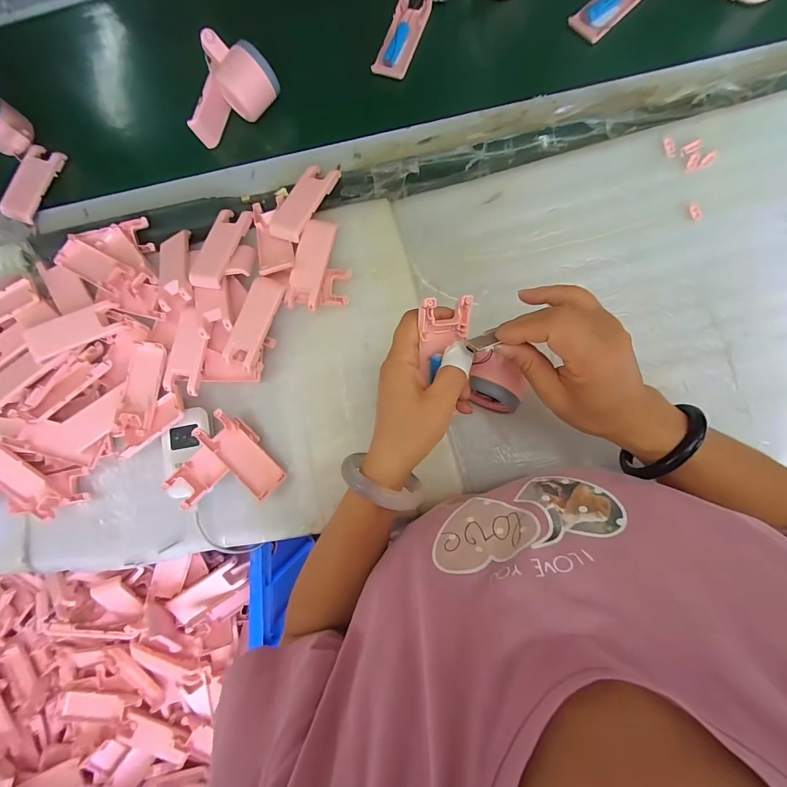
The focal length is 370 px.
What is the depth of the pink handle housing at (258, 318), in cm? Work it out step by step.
Edges: (278, 281), (243, 367)
Real size ≈ 10.1 cm
Apparent size = sqrt((278 - 243)^2 + (367 - 281)^2) = 93 px
Distance = focal length * real size / apparent size = 370 * 10.1 / 93 = 40.2 cm
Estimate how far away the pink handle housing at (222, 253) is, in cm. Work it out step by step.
Edges: (244, 211), (206, 288)
Real size ≈ 9.7 cm
Apparent size = sqrt((244 - 206)^2 + (288 - 211)^2) = 86 px
Distance = focal length * real size / apparent size = 370 * 9.7 / 86 = 41.7 cm
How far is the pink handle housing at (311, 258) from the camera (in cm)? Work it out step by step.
Edges: (316, 219), (293, 306)
Real size ≈ 9.9 cm
Apparent size = sqrt((316 - 293)^2 + (306 - 219)^2) = 90 px
Distance = focal length * real size / apparent size = 370 * 9.9 / 90 = 40.7 cm
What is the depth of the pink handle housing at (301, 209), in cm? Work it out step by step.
Edges: (336, 169), (289, 241)
Real size ≈ 9.7 cm
Apparent size = sqrt((336 - 289)^2 + (241 - 169)^2) = 86 px
Distance = focal length * real size / apparent size = 370 * 9.7 / 86 = 41.7 cm
